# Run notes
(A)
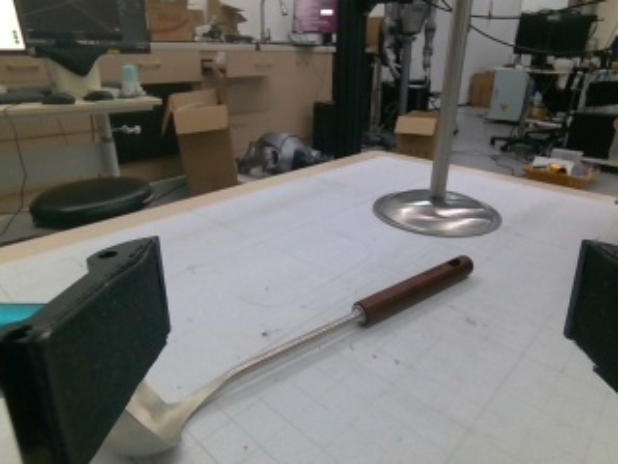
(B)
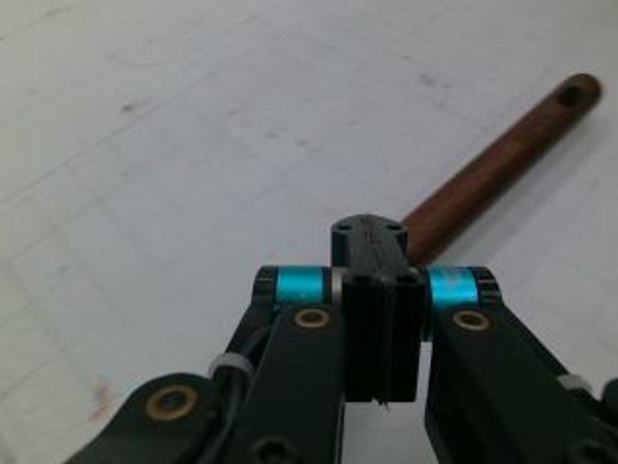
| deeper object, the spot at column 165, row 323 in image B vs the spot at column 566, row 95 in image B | The spot at column 566, row 95 in image B. |
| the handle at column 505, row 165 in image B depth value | 6 in. |
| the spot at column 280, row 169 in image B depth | 7 in. |
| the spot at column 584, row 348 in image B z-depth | 5 in. |
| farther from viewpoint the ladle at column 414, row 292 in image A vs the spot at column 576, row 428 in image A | The ladle at column 414, row 292 in image A. |
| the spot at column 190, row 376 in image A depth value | 10 in. |
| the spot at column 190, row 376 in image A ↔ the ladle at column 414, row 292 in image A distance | 7 in. |
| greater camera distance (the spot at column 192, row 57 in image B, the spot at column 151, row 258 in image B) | The spot at column 192, row 57 in image B. |
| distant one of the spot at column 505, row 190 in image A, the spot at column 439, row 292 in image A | The spot at column 505, row 190 in image A. |
